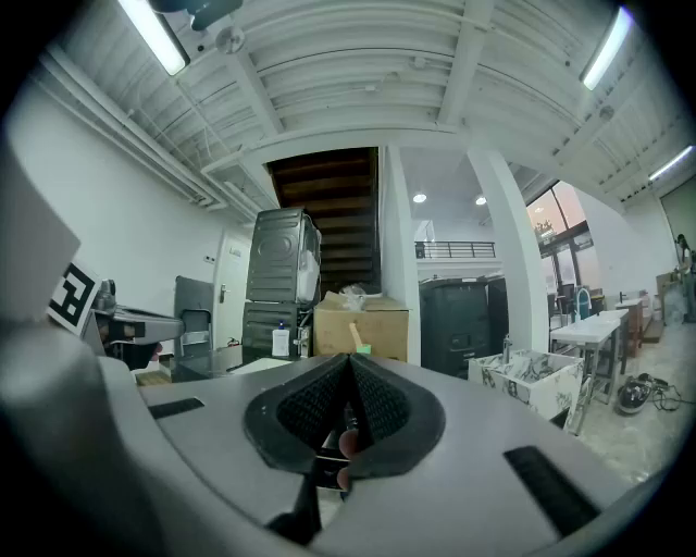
| point (246, 151) depth | 1.33m |
| which farther point (400, 243) or point (240, 251) | point (240, 251) |
| distance camera to point (348, 319) | 0.87m |
| nearer of point (400, 366) and point (411, 302) | point (400, 366) |
| measured depth of point (203, 274) | 2.07m |
